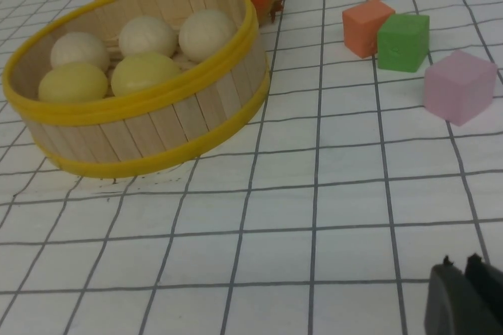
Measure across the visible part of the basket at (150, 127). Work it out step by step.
Actual size ≈ 21.4 cm
Opposite edges: (2, 89), (268, 89)
Size in pixels = 268 - 2 = 266 px
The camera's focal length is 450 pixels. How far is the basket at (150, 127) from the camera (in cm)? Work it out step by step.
Distance = focal length * actual size / size in pixels = 450 * 21.4 / 266 = 36.2 cm
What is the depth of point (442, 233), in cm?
26.3
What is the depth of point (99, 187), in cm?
35.7
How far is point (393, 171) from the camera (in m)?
0.301
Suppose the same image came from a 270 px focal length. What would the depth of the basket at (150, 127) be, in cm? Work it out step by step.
Distance = focal length * actual size / size in pixels = 270 * 21.4 / 266 = 21.7 cm
